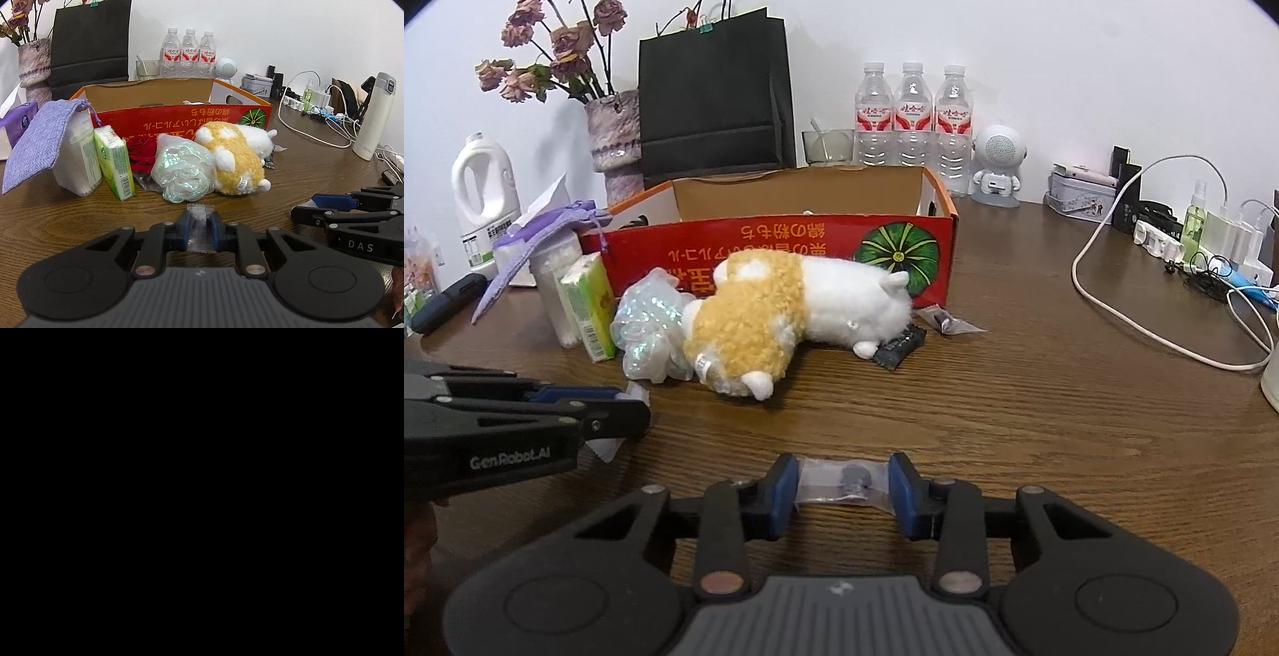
Can you tell how far the spot at <248, 116> is from the camera? I need it in millimeters. A rough figure will do.
277
what's the gap in depth from the spot at <285, 237> to the green tissue pack at <114, 162>
I need it in millimeters. A rough figure will do.
66
How far away does the red cardboard box at <177, 118> sit from the point where this was shot? I need it in millimeters. A rough figure will do.
238
How far into the scene is the spot at <291, 113>, counting from the camera? I need it in millimeters. A rough figure will do.
533
What distance separates the spot at <329, 74> from the camera? I need it in millimeters. A rough figure will do.
763
Say the depth of the spot at <332, 228>. I need it in millimeters. A rough figure will do.
108
